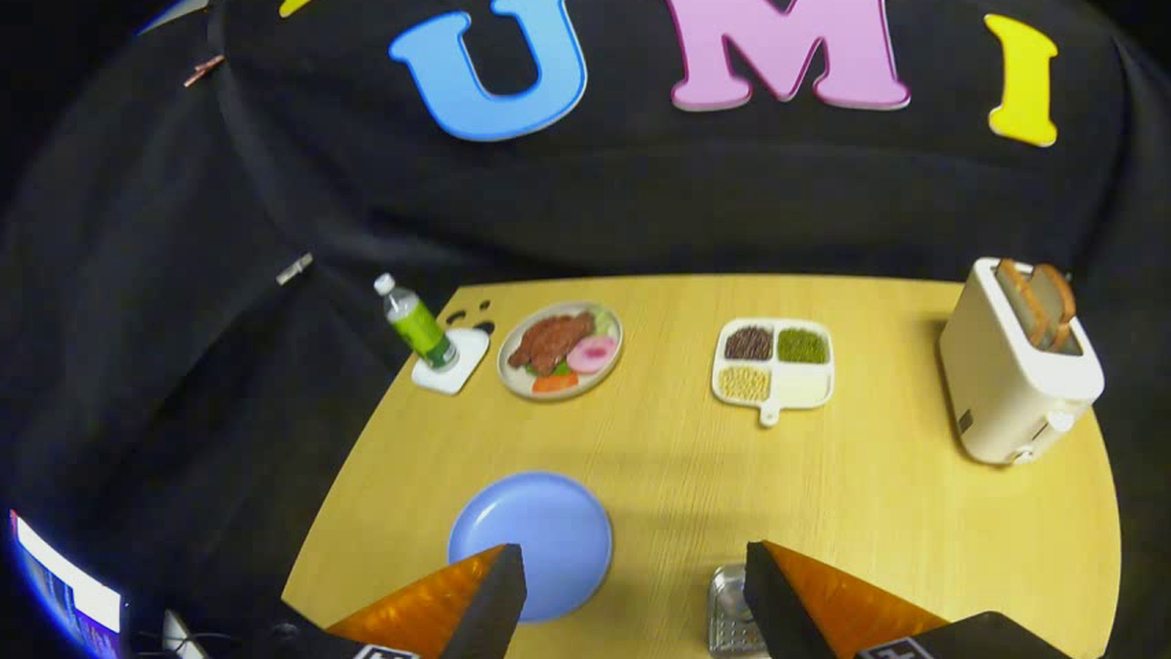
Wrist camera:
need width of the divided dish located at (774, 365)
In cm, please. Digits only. 16.0
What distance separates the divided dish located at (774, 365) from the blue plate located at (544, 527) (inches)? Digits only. 14.4
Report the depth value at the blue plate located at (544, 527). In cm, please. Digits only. 48.1
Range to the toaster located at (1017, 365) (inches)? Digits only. 12.1
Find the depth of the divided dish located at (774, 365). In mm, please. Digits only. 566
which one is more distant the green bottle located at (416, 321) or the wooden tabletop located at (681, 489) green bottle
